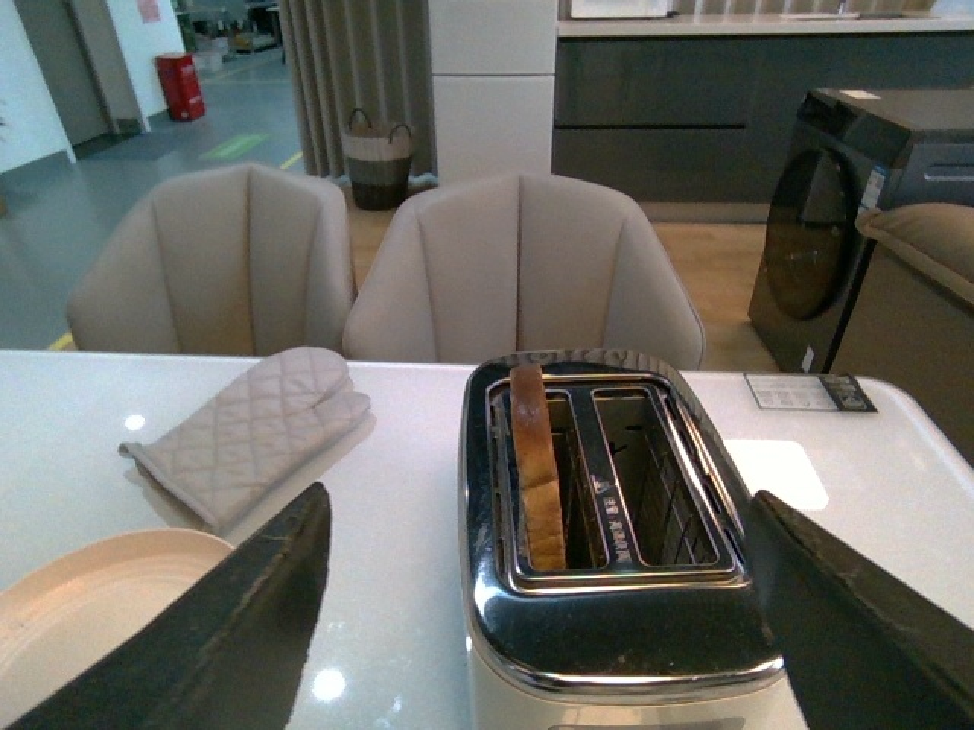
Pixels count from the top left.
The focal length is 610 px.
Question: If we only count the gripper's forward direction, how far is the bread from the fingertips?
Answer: about 17.2 centimeters

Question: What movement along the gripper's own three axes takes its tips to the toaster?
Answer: 4.8 centimeters to the right, 15.2 centimeters down, 10.5 centimeters forward

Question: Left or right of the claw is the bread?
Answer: right

